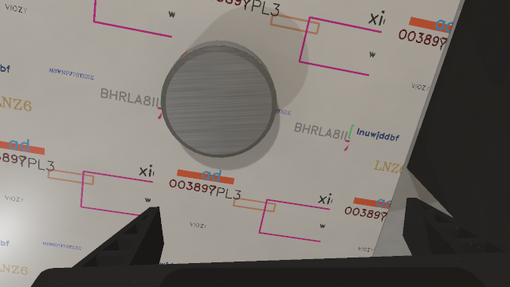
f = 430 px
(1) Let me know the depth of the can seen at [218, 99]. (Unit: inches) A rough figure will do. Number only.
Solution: 12
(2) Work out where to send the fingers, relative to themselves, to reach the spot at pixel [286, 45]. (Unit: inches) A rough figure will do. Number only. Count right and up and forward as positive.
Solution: 1, 1, 8
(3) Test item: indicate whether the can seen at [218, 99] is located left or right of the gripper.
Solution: left
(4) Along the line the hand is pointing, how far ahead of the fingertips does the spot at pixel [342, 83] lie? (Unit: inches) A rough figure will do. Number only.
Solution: 8
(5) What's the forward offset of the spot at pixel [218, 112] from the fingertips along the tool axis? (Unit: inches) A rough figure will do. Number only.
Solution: 6
